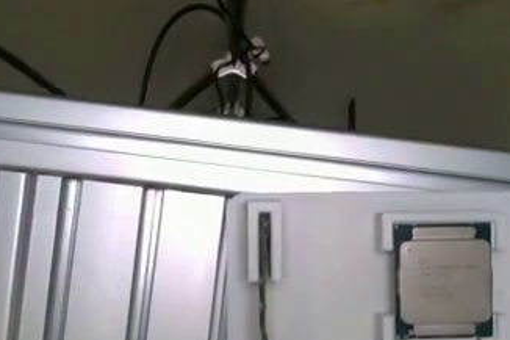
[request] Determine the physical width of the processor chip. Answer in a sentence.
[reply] The breadth of the processor chip is about 4.2 cm.
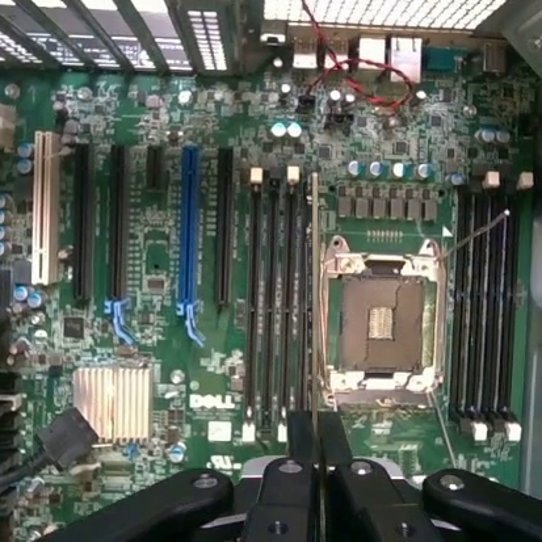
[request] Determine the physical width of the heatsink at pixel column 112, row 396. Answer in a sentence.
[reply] The breadth of the heatsink at pixel column 112, row 396 is about 4.4 cm.
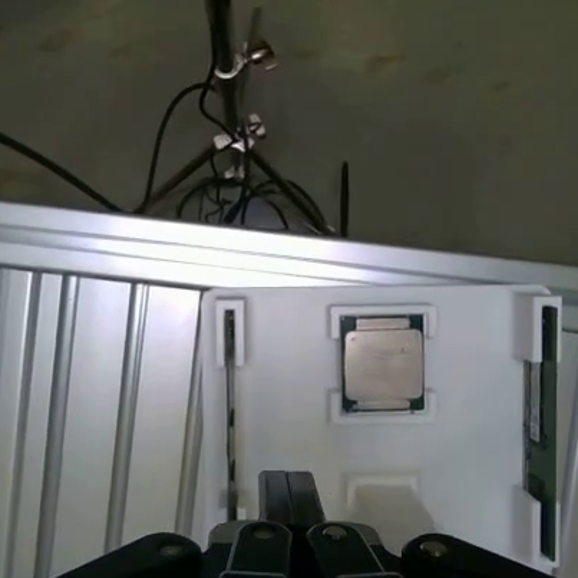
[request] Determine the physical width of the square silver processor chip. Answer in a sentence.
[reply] The breadth of the square silver processor chip is about 4.1 cm.
